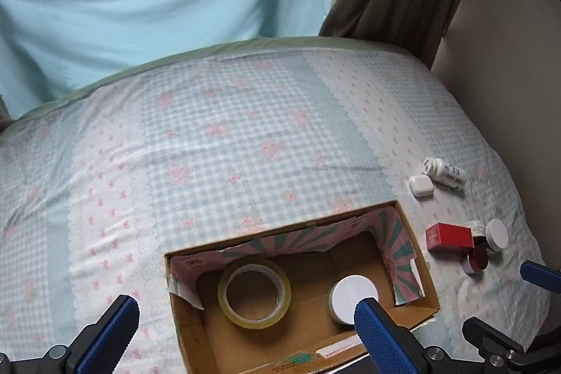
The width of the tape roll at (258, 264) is 0.094 meters.
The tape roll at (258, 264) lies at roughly 0.338 meters from the camera.
